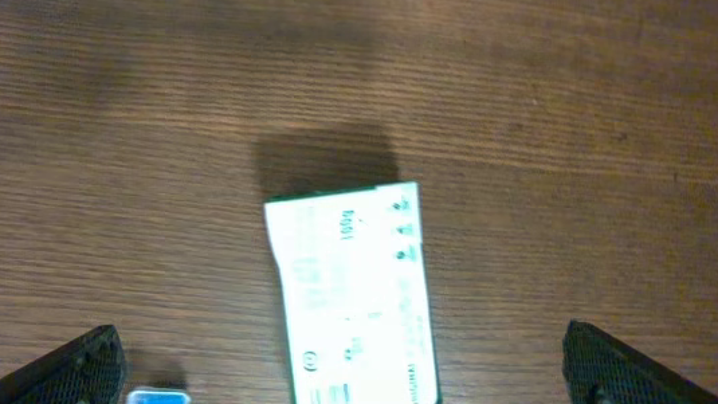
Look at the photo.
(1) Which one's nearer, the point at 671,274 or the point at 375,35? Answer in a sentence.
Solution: Comparing how far the point at 671,274 and the point at 375,35 are from the camera, the nearer is the point at 375,35.
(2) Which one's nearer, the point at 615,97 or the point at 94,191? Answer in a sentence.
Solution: Comparing how far the point at 615,97 and the point at 94,191 are from the camera, the nearer is the point at 94,191.
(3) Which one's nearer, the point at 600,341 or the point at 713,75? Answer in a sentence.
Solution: Comparing how far the point at 600,341 and the point at 713,75 are from the camera, the nearer is the point at 600,341.
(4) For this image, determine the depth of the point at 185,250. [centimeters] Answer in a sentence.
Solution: The point at 185,250 has a depth from the camera of 17.4 centimeters.
